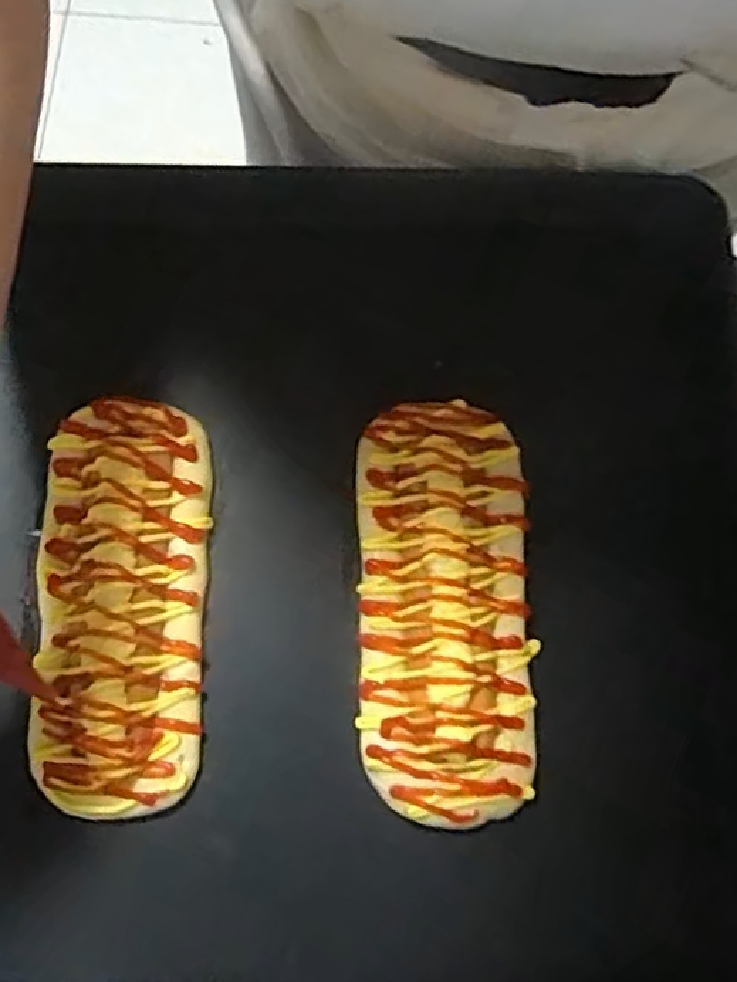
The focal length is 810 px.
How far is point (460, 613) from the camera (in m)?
0.359
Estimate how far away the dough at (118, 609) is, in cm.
37.2
